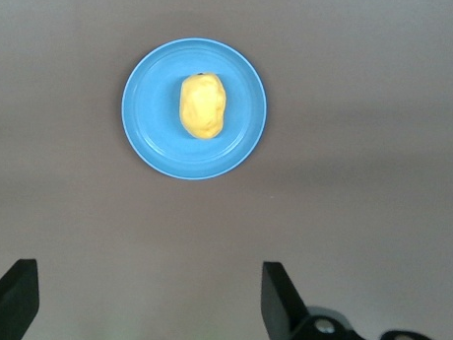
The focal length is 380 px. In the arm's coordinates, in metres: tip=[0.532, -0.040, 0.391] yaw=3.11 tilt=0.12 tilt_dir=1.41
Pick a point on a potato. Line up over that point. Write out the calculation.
Potato: at (202, 106)
Going straight down, the gripper lands at: (172, 110)
Gap right in the picture ~ 0.039 m
Gap up in the picture ~ 0.013 m
Picture right, in the arm's axes = (cos(yaw), sin(yaw)) = (cos(3.11), sin(3.11)) = (-1.000, 0.032)
Picture up, in the arm's axes = (-sin(yaw), cos(yaw)) = (-0.032, -1.000)
Move = gap right * picture right + gap up * picture up = 0.039 * (-1.000, 0.032) + 0.013 * (-0.032, -1.000) = (-0.039, -0.012) m
Goal = tip + move = (0.532, -0.040) + (-0.039, -0.012) = (0.493, -0.052) m
Distance to move = sqrt((-0.039)**2 + (-0.012)**2) = 0.041 m
Already lined up (within 0.02 m)? 0.041 >= 0.02, so no
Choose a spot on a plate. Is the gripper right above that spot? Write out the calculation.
Plate: at (152, 106)
Going straight down, the gripper lands at: (172, 110)
Gap right in the picture ~ -0.028 m
Gap up in the picture ~ 0.005 m
Picture right, in the arm's axes = (cos(yaw), sin(yaw)) = (cos(3.11), sin(3.11)) = (-1.000, 0.032)
Picture up, in the arm's axes = (-sin(yaw), cos(yaw)) = (-0.032, -1.000)
Move = gap right * picture right + gap up * picture up = -0.028 * (-1.000, 0.032) + 0.005 * (-0.032, -1.000) = (0.028, -0.006) m
Goal = tip + move = (0.532, -0.040) + (0.028, -0.006) = (0.560, -0.046) m
Distance to move = sqrt(0.028**2 + (-0.006)**2) = 0.029 m
Lined up (within 0.02 m)? 0.029 >= 0.02, so no
